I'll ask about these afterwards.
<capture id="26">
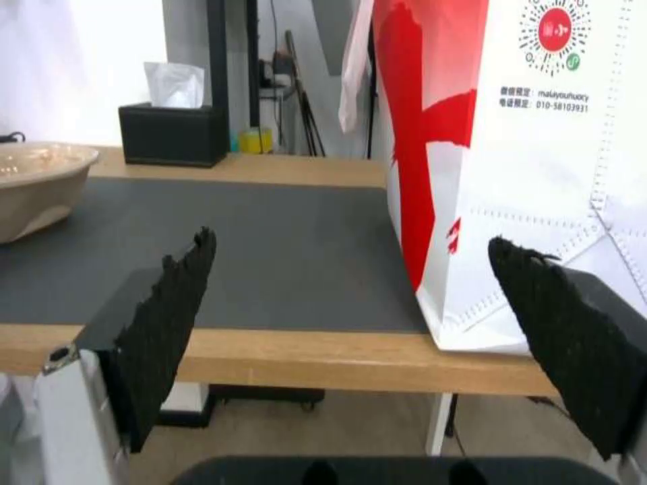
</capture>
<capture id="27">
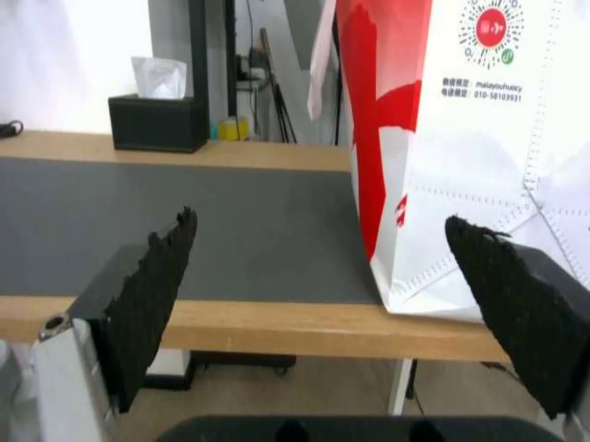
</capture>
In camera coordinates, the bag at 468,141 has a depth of 221 millimetres.
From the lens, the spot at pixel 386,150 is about 252 millimetres away.
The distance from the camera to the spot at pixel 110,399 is 75 millimetres.
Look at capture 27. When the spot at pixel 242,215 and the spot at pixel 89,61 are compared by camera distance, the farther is the spot at pixel 89,61.
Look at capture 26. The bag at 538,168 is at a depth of 217 millimetres.
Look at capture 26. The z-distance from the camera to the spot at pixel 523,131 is 215 millimetres.
